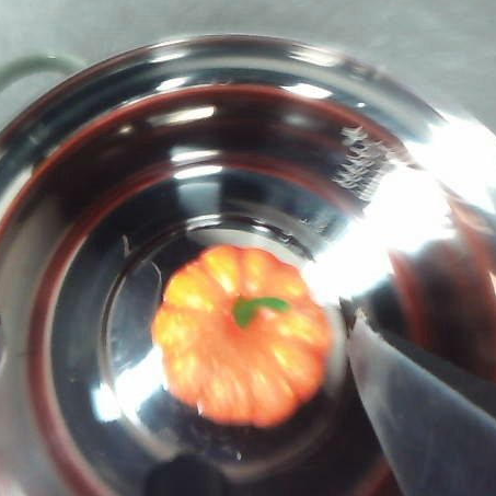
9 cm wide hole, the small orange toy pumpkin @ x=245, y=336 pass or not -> yes
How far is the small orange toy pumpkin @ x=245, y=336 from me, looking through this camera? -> 19.8 cm
